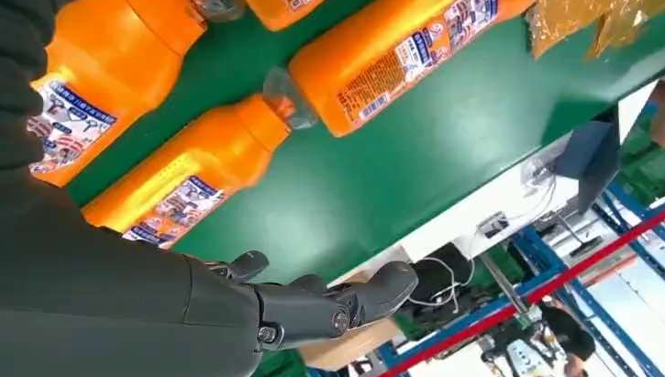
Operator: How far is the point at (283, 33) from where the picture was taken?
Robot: 0.334 m
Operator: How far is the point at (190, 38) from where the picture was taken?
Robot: 0.252 m
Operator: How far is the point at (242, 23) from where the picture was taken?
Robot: 0.310 m
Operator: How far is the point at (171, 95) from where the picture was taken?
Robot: 0.328 m
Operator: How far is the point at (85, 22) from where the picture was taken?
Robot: 0.212 m
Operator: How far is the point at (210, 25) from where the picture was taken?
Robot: 0.299 m
